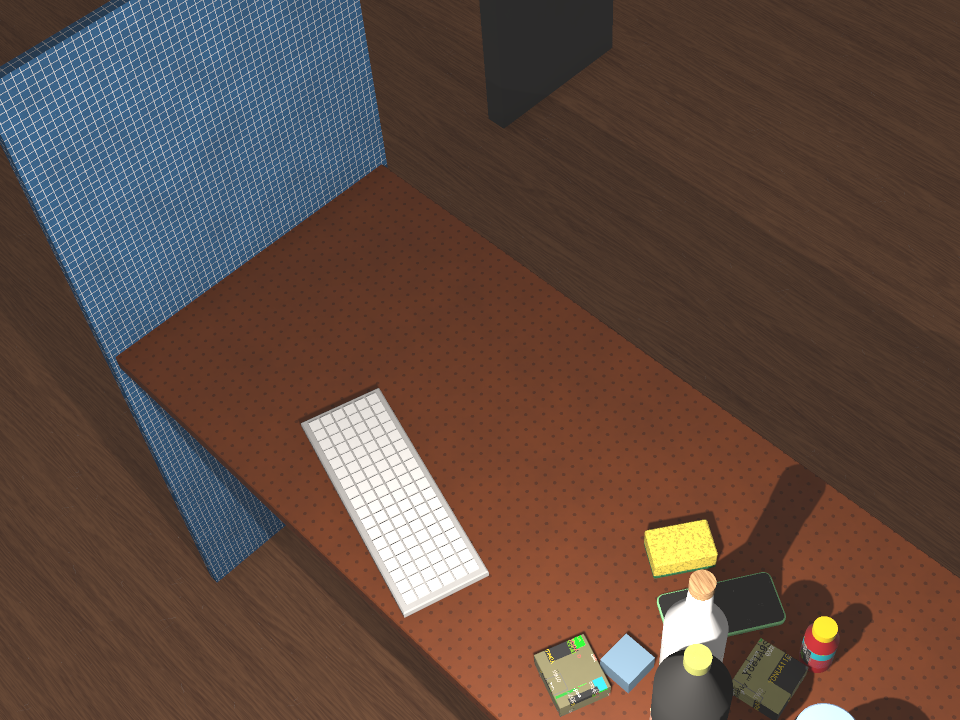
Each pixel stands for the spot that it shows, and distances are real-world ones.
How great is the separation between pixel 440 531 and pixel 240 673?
3.004 feet

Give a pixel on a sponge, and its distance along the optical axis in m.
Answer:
(680, 548), 1.799 m

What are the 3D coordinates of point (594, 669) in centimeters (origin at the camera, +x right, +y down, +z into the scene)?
(14.7, 39.9, 171.3)

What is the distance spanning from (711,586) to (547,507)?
0.450 meters

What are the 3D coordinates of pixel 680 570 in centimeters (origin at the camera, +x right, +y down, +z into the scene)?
(27.3, 28.6, 180.9)

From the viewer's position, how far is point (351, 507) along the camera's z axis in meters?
1.898

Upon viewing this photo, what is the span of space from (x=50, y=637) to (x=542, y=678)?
1331mm

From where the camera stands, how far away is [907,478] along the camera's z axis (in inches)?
108.45

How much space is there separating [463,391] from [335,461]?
0.226 meters

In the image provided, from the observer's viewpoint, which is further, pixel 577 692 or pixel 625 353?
pixel 625 353

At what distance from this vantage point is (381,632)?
262.4 cm

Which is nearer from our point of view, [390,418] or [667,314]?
[390,418]

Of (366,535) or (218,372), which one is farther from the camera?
(218,372)

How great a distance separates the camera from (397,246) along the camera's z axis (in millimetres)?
2206

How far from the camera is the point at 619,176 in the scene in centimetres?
331.8

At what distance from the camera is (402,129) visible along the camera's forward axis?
3467 millimetres

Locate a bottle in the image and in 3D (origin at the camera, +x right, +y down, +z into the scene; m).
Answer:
(691, 687), at (0.228, 0.353, 1.433)

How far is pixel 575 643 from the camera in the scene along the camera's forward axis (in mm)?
1736

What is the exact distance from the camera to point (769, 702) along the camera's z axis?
1.674 meters
